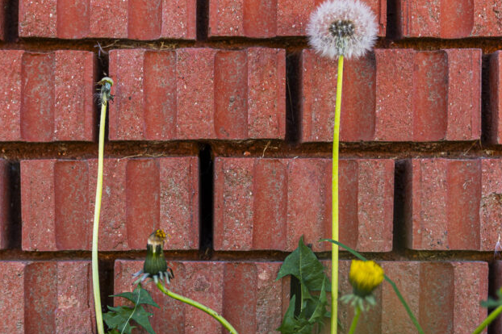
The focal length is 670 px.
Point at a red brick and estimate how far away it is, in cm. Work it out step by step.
Pixel: (394, 96)
Edge pixels: (301, 100), (479, 93)
Size in the image = √((479 - 301)² + (100 - 93)²) = 178 px
Physical size ≈ 12.4 cm
Depth = focal length × physical size / size in the image = 670 × 12.4 / 178 = 46.7 cm
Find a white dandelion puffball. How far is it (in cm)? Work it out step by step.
Pixel: (342, 28)
Edge pixels: (306, 31), (376, 26)
Size in the image = √((376 - 306)² + (31 - 26)²) = 70 px
Physical size ≈ 4.5 cm
Depth = focal length × physical size / size in the image = 670 × 4.5 / 70 = 43.1 cm
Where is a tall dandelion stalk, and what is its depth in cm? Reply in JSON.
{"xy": [340, 44], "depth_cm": 41.9}
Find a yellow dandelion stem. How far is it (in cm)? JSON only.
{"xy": [336, 228], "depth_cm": 40.4}
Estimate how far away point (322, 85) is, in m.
0.47
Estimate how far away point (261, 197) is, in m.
0.47
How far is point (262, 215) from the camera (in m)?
0.47
